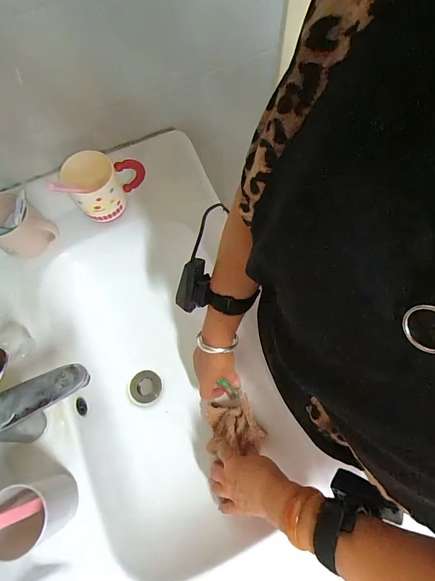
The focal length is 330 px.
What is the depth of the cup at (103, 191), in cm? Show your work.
Edge pixels: (62, 164), (126, 205)
Real size ≈ 13.3 cm
Apparent size = √((126 - 62)² + (205 - 164)²) = 76 px
Depth = focal length · real size / apparent size = 330 · 13.3 / 76 = 57.8 cm
